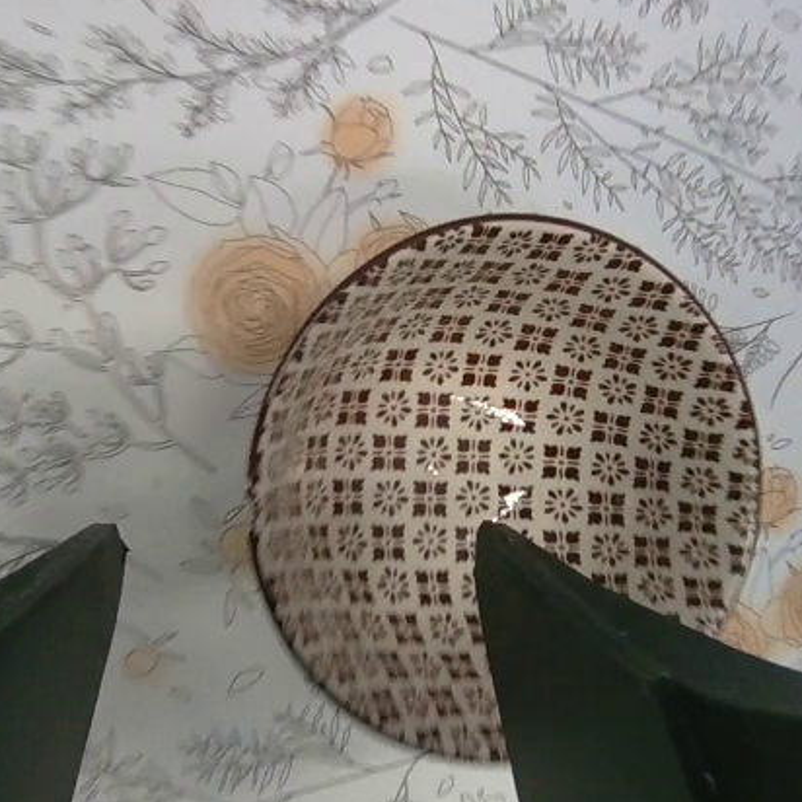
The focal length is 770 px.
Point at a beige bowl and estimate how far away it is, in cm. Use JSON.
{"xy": [509, 368], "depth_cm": 20.5}
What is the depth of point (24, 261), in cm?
19.7
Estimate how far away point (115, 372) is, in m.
0.203
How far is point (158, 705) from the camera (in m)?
0.210
